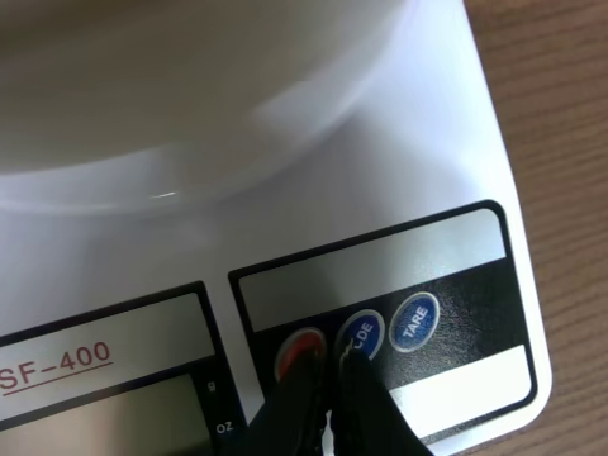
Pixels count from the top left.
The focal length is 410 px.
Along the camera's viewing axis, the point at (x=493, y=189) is 0.10 metres out.
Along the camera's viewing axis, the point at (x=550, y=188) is 0.12 metres out.
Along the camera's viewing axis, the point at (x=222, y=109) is 0.09 metres out.
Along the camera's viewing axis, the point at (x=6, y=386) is 0.09 metres out.
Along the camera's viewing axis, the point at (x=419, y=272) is 0.10 metres out.
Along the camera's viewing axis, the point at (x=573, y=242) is 0.12 metres out.
